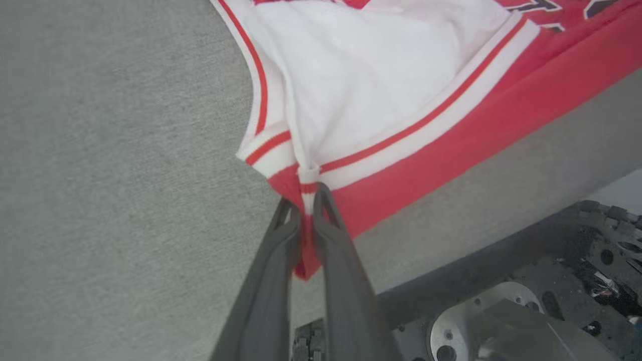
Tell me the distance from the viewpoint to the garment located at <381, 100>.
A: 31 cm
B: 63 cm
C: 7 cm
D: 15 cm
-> D
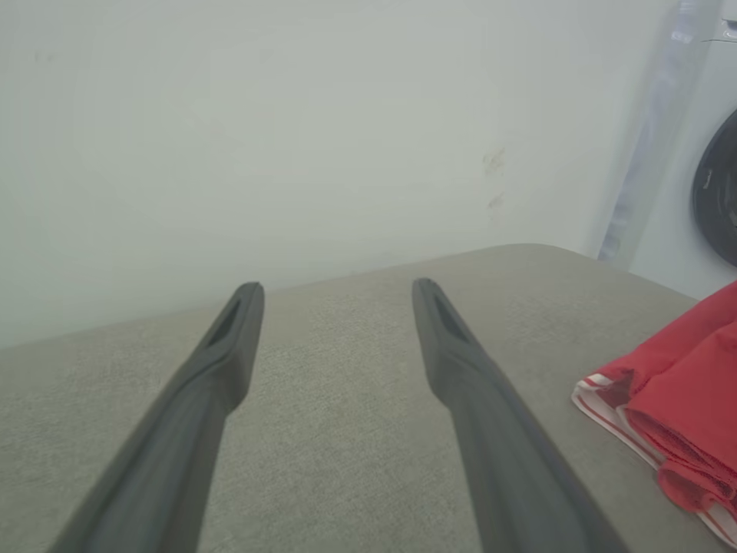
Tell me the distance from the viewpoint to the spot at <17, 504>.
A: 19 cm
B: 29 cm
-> A
